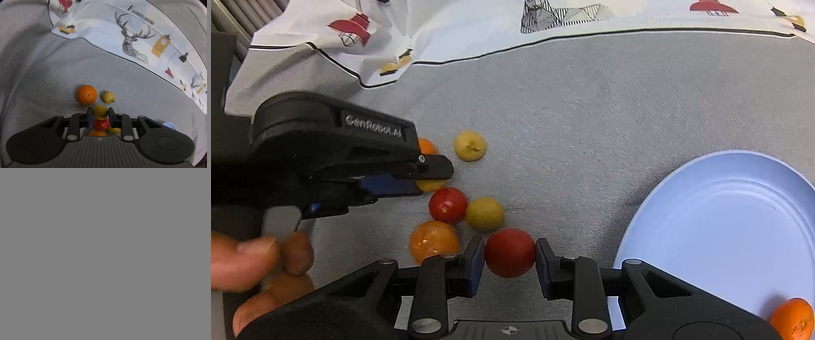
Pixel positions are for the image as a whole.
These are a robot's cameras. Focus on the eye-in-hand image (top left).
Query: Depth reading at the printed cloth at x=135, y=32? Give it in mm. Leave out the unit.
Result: 340
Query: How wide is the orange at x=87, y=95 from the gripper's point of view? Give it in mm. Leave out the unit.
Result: 41
